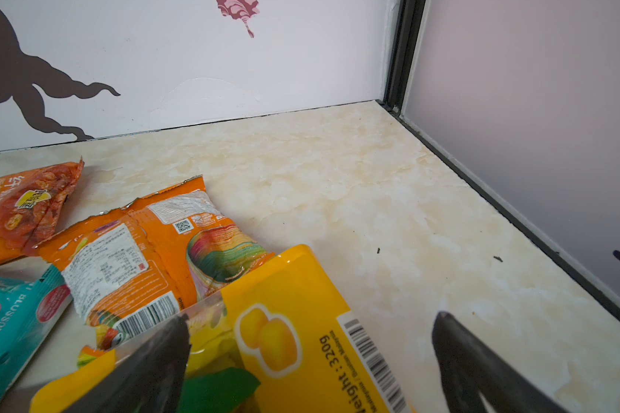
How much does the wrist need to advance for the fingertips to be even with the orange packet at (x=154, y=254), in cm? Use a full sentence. In the pointing direction, the distance still to close between the jaws and the orange packet at (x=154, y=254) is 7.1 centimeters.
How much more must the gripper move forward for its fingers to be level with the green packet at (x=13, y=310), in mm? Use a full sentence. Depth-wise, along the approach, the green packet at (x=13, y=310) lies in front of the fingers by 53 millimeters.
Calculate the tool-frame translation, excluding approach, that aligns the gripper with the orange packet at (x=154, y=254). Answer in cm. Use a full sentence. The in-plane displacement from the gripper axis to the orange packet at (x=154, y=254) amounts to 10.3 centimeters left and 2.9 centimeters down.
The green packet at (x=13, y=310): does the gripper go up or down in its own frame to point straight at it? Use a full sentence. In the gripper frame, pointing straight at the green packet at (x=13, y=310) requires the gripper to move down.
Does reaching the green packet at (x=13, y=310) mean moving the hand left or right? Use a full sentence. From the hand's current position, the green packet at (x=13, y=310) is to the left.
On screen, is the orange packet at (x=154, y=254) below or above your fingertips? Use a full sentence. In the image, the orange packet at (x=154, y=254) is above the fingertips.
